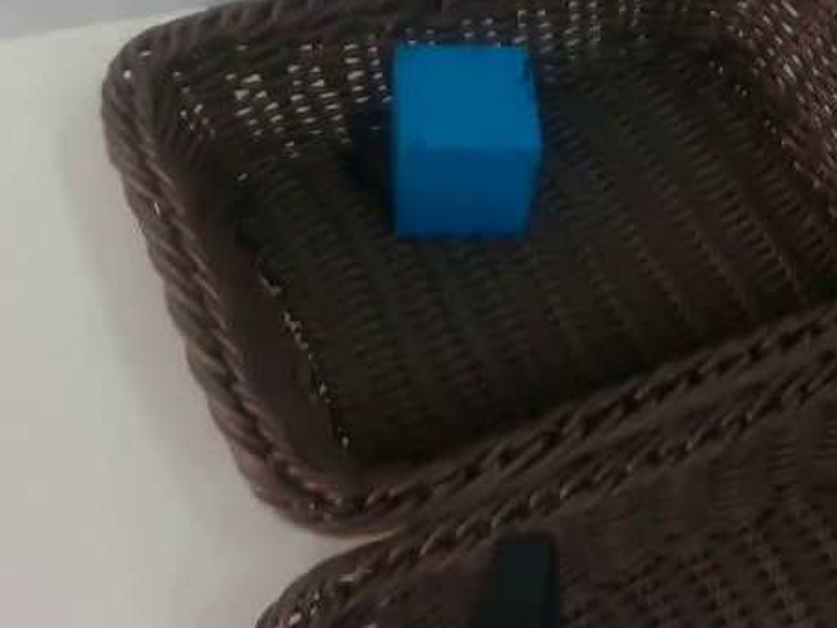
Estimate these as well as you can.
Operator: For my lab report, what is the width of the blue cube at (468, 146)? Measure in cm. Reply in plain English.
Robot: Side to side, the width of the blue cube at (468, 146) is about 5.1 cm.
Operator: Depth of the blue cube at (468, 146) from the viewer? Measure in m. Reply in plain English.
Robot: The blue cube at (468, 146) lies at roughly 0.388 m from the camera.
